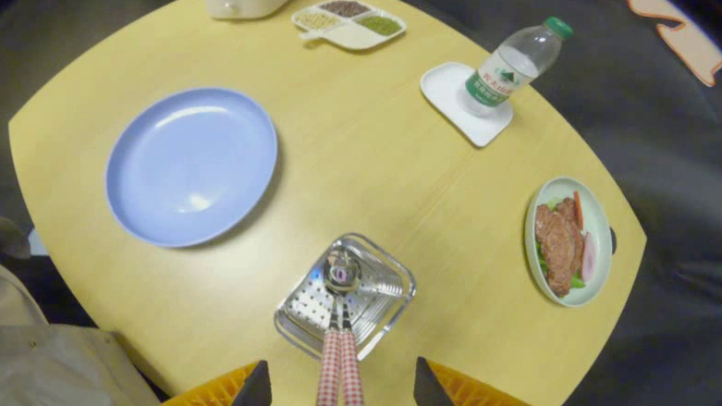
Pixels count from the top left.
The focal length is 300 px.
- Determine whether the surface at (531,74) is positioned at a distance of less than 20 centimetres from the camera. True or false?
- False
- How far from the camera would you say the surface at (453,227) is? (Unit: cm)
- 36.7 centimetres
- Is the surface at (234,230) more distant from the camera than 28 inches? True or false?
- False
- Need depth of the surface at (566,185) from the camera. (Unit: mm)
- 391 millimetres
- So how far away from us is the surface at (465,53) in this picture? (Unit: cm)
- 46.4 centimetres
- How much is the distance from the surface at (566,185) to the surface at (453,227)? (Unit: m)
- 0.215 metres
